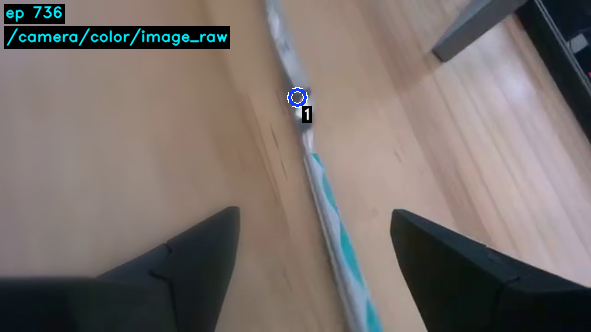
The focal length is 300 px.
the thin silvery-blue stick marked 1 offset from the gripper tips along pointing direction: 2.8 inches
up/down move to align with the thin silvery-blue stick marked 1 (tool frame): 1.4 inches up
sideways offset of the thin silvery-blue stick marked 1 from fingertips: 0.3 inches left
